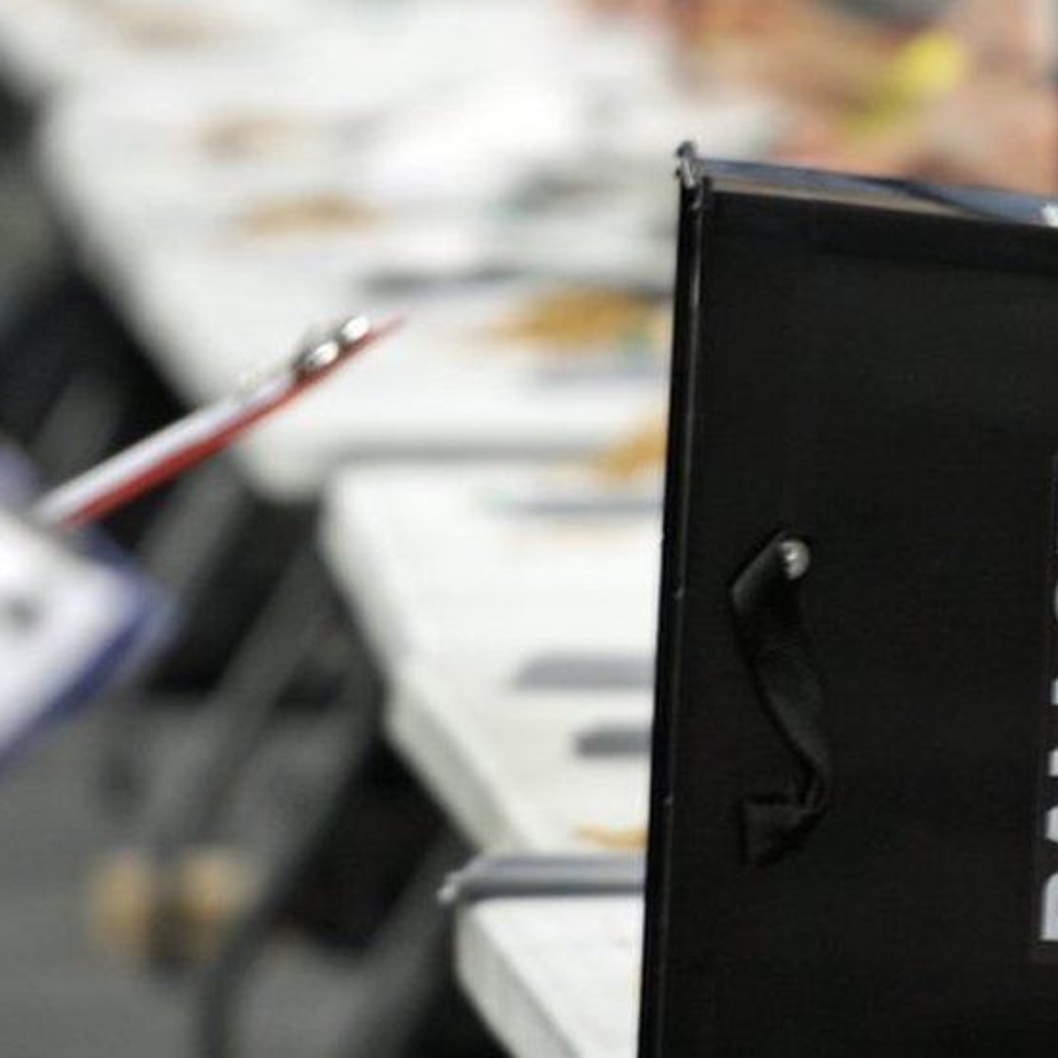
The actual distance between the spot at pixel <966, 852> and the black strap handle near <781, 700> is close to twelve centimetres.
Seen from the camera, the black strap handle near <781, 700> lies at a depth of two hundred sixty-one centimetres.
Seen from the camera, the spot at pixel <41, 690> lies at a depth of two hundred nineteen centimetres.
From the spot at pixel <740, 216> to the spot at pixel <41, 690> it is fifty-four centimetres.
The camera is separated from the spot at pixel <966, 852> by two hundred sixty-six centimetres.
